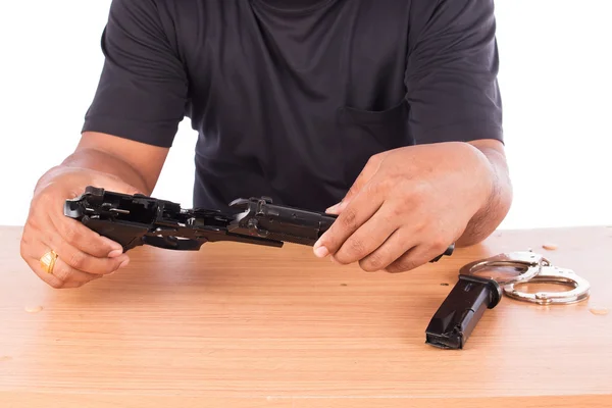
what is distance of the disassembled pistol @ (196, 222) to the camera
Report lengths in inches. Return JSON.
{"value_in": 40.4}
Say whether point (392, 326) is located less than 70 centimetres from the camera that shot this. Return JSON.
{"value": false}
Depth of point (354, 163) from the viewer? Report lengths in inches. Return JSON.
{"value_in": 53.6}
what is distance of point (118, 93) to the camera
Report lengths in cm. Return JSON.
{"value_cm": 128.6}
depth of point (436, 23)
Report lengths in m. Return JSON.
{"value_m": 1.269}
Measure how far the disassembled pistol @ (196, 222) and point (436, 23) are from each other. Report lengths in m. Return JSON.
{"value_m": 0.378}
